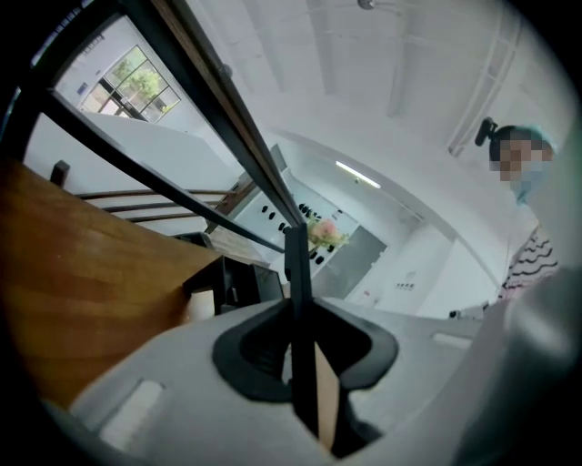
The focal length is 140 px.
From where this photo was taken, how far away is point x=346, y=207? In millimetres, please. 3644
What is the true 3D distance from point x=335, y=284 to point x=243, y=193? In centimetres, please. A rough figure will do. 291
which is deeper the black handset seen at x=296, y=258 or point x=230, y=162 point x=230, y=162
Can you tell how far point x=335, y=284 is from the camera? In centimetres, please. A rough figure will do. 327
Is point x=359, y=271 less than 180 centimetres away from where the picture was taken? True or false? false
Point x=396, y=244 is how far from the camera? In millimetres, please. 3112
